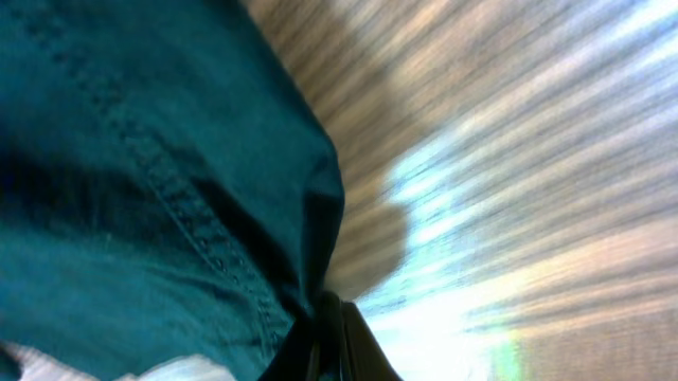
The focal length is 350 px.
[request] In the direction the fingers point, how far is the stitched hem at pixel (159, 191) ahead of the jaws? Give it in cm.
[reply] 3.2 cm
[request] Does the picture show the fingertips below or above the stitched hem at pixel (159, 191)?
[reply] below
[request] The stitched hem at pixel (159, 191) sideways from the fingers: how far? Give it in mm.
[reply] 59 mm to the left
